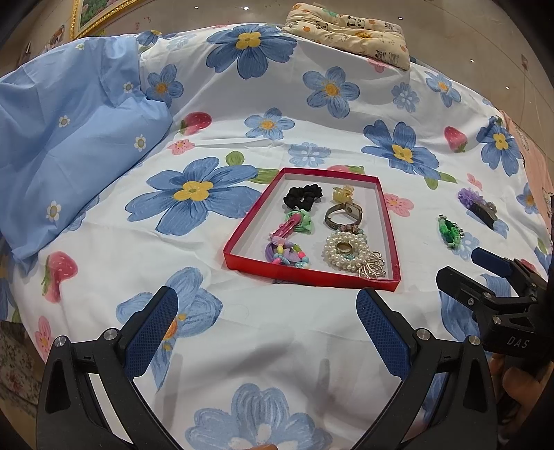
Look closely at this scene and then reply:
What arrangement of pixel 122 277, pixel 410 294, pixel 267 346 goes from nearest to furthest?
pixel 267 346 < pixel 410 294 < pixel 122 277

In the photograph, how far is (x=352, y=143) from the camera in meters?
0.56

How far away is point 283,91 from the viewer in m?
0.54

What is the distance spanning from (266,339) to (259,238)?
7.09 inches

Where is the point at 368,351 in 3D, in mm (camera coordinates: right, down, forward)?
(80, 97, 133)

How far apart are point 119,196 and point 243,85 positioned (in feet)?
1.53

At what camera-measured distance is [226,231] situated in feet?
1.03

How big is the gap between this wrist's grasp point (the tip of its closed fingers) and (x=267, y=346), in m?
0.05

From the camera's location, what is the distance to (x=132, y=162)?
0.48 meters

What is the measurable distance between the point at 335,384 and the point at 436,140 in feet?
2.62

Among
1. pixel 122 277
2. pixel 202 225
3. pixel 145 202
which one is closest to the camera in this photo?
pixel 122 277

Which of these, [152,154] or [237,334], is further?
[152,154]

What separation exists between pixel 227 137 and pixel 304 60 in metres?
0.34

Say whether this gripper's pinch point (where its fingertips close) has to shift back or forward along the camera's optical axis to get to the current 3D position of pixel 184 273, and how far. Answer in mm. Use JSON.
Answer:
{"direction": "forward", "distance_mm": 86}

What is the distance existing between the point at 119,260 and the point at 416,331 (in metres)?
0.34

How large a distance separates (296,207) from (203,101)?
50.0 cm

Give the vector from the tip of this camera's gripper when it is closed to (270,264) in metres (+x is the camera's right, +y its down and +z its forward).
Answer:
(0.004, 0.006, 0.105)

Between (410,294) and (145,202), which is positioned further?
(145,202)

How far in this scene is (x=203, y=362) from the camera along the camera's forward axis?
131 mm

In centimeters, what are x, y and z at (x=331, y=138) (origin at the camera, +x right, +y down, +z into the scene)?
(18.7, -25.9, 56.4)

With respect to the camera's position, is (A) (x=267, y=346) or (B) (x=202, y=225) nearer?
(A) (x=267, y=346)

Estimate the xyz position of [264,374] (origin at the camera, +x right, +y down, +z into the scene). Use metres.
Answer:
(-0.002, 0.111, 0.133)

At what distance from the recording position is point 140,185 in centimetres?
42.8

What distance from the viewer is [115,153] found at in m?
0.43

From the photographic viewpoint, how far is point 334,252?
0.852 feet

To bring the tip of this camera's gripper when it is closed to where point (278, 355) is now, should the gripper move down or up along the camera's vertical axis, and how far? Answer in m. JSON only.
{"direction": "down", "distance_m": 0.058}

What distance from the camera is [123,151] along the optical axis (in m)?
0.45
